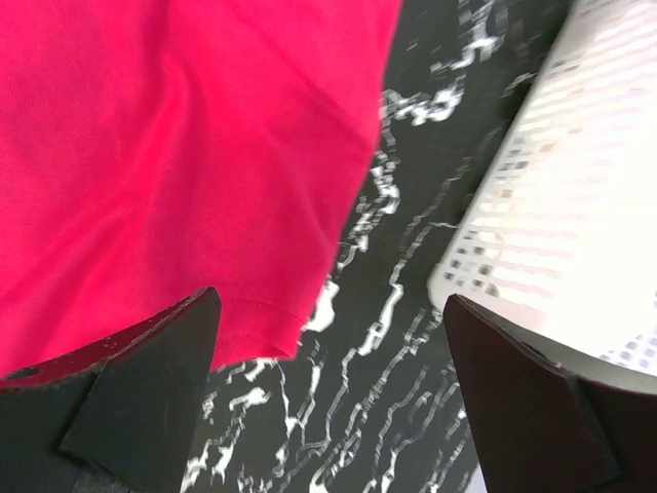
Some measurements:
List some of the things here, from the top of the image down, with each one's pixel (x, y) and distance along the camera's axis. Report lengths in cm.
- white perforated plastic basket: [604, 45], 25.1 cm
- red cloth: [153, 153], 16.6 cm

